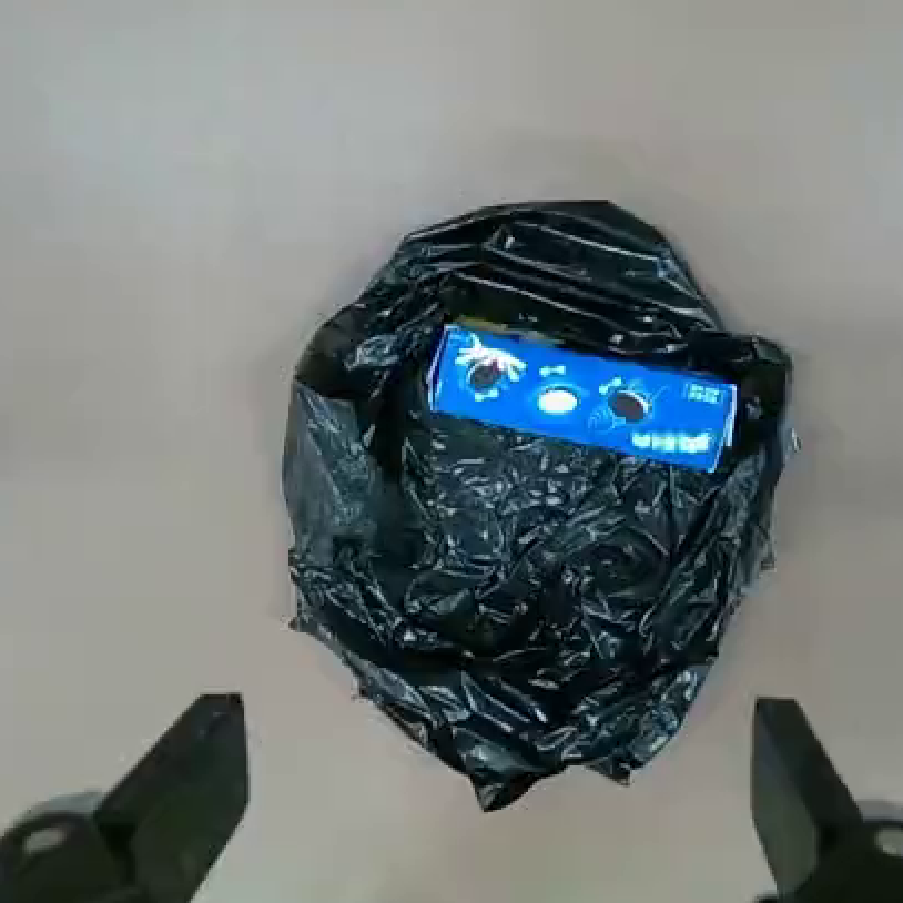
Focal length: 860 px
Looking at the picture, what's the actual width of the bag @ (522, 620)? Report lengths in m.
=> Best guess: 0.323 meters.
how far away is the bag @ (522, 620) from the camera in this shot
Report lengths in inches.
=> 23.6 inches from the camera.
